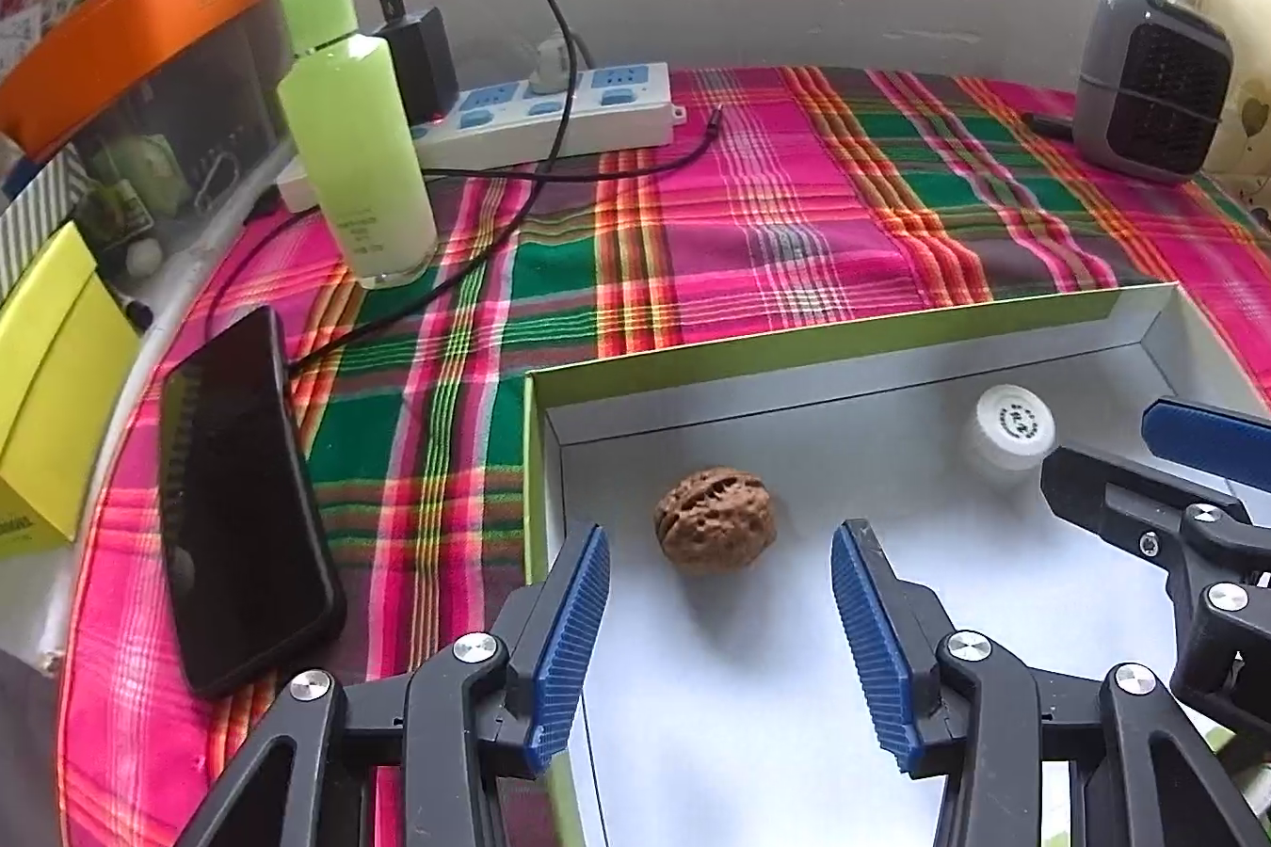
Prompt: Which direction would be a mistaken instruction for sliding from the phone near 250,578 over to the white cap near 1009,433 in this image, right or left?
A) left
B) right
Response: A

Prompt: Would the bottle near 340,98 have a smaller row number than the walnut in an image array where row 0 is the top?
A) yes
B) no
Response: A

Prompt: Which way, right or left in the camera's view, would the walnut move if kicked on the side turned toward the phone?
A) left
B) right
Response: B

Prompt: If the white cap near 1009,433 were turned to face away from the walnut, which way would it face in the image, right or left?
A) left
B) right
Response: B

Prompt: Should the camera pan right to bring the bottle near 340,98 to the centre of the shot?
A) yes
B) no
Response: B

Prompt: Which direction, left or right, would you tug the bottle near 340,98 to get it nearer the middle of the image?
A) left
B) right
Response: B

